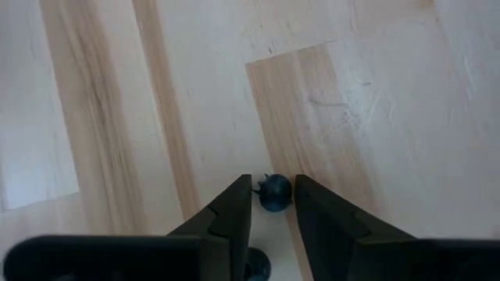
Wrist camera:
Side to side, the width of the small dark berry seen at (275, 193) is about 1.6 cm.
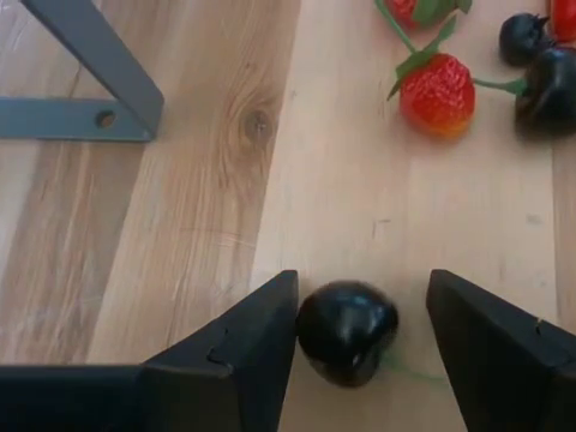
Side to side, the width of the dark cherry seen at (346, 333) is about 2.3 cm.
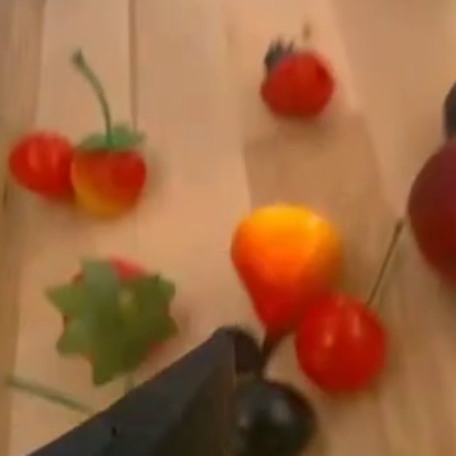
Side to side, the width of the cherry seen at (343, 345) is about 2.5 cm.
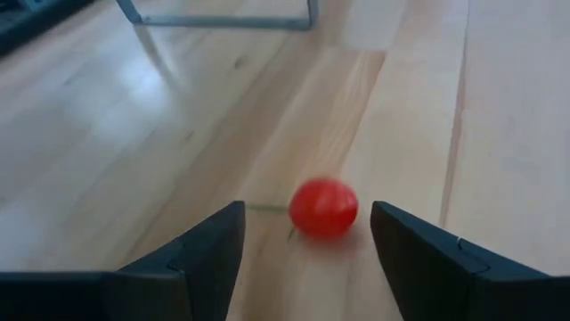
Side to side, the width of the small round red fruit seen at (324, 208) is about 2.4 cm.
